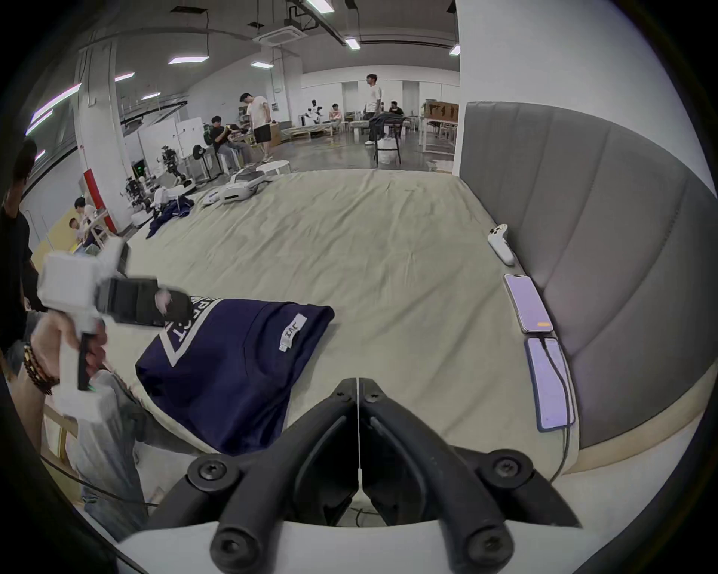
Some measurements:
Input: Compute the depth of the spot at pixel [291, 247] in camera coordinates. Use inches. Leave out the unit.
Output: 19.4
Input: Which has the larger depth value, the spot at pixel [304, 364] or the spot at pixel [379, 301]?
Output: spot at pixel [379, 301]
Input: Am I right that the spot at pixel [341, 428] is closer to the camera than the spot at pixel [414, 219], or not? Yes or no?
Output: Yes.
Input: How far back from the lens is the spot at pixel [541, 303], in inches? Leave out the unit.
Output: 12.5
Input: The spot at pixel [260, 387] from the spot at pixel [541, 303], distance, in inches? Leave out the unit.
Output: 19.7
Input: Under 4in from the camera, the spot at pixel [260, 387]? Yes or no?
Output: No.
